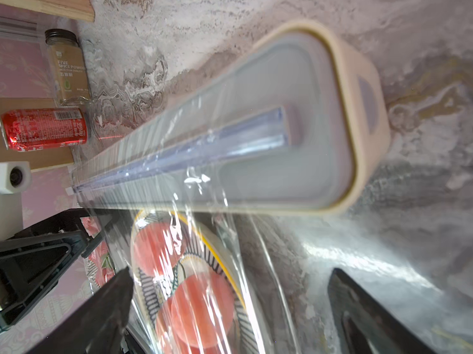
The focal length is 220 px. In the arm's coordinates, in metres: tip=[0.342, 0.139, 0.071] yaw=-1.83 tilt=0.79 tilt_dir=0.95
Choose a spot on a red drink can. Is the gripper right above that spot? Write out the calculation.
Red drink can: pixel (38, 128)
Where the gripper would land: (294, 228)
Offset right in the picture: about -0.412 m
Offset up in the picture: about 0.039 m
Picture right, in the arm's axes = (cos(yaw), sin(yaw)) = (cos(-1.83), sin(-1.83)) = (-0.256, -0.967)
Picture up, in the arm's axes = (-sin(yaw), cos(yaw)) = (0.967, -0.256)
Move = offset right * picture right + offset up * picture up = -0.412 * (-0.256, -0.967) + 0.039 * (0.967, -0.256) = (0.143, 0.388) m
New position = tip + move = (0.342, 0.139) + (0.143, 0.388) = (0.485, 0.527) m
Length of the move = sqrt(0.143^2 + 0.388^2) = 0.414 m
Lined up (within 0.02 m)? 0.414 >= 0.02, so no
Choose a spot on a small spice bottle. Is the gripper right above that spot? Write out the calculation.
Small spice bottle: pixel (66, 58)
Where the gripper would land: (294, 228)
Offset right in the picture: about -0.385 m
Offset up in the picture: about 0.143 m
Picture right, in the arm's axes = (cos(yaw), sin(yaw)) = (cos(-1.83), sin(-1.83)) = (-0.256, -0.967)
Picture up, in the arm's axes = (-sin(yaw), cos(yaw)) = (0.967, -0.256)
Move = offset right * picture right + offset up * picture up = -0.385 * (-0.256, -0.967) + 0.143 * (0.967, -0.256) = (0.237, 0.336) m
New position = tip + move = (0.342, 0.139) + (0.237, 0.336) = (0.579, 0.475) m
Length of the move = sqrt(0.237^2 + 0.336^2) = 0.411 m
Lined up (within 0.02 m)? 0.411 >= 0.02, so no
